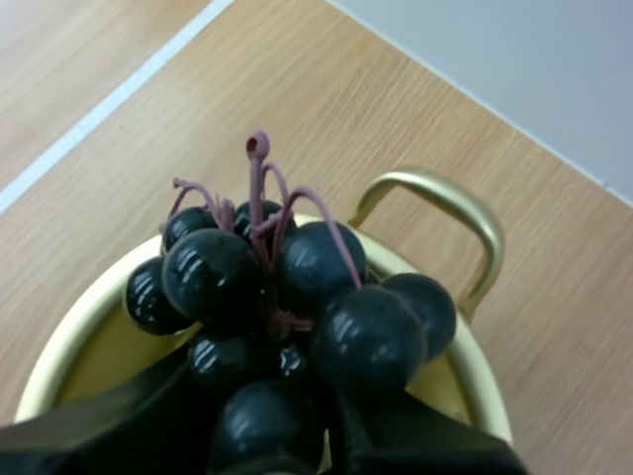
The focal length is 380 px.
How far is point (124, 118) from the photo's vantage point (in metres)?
0.244

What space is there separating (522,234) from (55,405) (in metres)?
0.222

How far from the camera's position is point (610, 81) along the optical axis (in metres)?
0.223

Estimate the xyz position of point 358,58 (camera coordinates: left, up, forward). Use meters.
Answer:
(-0.025, 0.115, 0.241)

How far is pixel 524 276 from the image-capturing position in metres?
0.198

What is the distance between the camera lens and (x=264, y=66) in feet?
0.806

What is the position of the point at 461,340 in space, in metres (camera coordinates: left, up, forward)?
(-0.046, -0.032, 0.122)

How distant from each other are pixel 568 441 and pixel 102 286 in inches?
8.37

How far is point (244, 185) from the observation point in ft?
0.738

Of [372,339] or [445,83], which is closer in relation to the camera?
[372,339]

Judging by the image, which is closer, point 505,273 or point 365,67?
point 505,273

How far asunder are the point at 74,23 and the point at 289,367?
1.001 ft

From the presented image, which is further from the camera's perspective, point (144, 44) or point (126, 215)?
point (144, 44)

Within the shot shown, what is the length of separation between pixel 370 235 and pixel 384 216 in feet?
0.044

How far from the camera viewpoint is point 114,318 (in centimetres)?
14.0

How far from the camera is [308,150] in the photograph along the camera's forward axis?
0.746 ft

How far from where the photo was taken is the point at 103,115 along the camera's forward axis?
0.808 ft

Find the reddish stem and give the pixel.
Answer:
(259,198)
